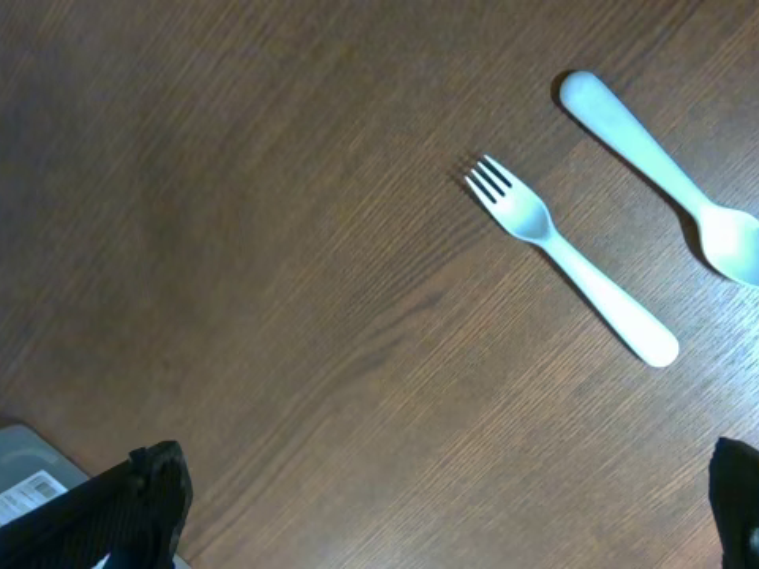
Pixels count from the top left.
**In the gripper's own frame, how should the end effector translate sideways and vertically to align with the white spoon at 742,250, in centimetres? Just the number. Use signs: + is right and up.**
16.8, -3.0

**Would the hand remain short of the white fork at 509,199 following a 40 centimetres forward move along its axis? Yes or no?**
No

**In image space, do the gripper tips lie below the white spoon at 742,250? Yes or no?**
Yes

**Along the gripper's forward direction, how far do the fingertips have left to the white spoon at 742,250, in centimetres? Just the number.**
19.4

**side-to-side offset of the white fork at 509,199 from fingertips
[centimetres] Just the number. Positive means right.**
4.0

